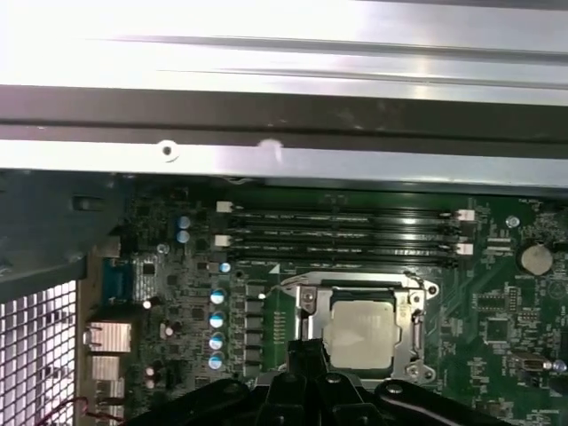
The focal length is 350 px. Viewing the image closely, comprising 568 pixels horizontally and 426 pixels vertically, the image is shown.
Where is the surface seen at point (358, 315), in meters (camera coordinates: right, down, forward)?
(0.048, 0.062, 0.221)

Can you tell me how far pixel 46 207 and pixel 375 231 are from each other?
0.177m

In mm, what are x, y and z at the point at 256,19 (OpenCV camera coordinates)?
(-18, -139, 246)

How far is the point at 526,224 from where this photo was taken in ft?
0.756

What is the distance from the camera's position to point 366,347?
221 mm

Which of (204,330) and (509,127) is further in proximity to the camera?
(204,330)

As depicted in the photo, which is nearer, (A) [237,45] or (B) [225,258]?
(B) [225,258]

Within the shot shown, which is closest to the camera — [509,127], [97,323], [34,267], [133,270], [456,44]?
[509,127]

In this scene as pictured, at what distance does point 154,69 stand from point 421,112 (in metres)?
0.223

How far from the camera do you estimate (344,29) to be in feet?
0.807

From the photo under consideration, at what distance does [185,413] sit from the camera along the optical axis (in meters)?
0.092

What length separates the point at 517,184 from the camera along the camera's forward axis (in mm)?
79

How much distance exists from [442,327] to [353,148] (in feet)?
0.643

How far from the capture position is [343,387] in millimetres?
106

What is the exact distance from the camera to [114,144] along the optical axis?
0.078 metres

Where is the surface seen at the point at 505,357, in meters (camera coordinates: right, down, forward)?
(0.148, 0.093, 0.231)

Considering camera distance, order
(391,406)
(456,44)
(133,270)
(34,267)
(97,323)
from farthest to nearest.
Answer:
1. (456,44)
2. (133,270)
3. (97,323)
4. (34,267)
5. (391,406)

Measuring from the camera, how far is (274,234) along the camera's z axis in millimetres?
226

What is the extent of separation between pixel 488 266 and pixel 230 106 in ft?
0.721

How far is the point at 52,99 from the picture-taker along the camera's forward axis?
0.254 ft

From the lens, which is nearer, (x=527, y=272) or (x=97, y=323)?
(x=97, y=323)

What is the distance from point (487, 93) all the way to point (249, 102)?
0.238 metres

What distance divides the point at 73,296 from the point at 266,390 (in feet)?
0.439
